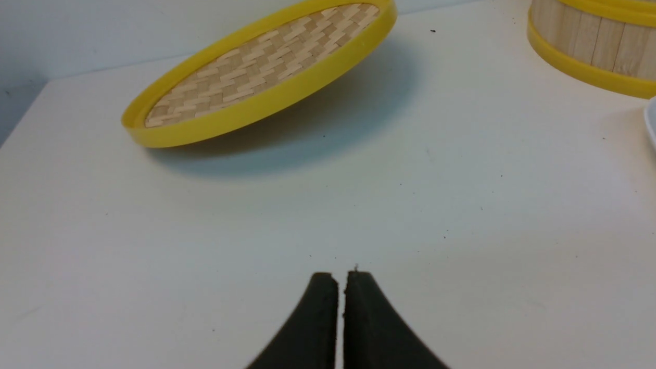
The z-distance from the camera to the spot at [545, 61] is 43.6 cm.
As the crow flies, the spot at [32, 28] to the spot at [167, 50] is 14.7 cm.
Out of the spot at [32, 28] and the spot at [268, 95], the one further from the camera is the spot at [32, 28].
Between the spot at [572, 161] and the spot at [167, 50], the one more in the foreground is the spot at [572, 161].
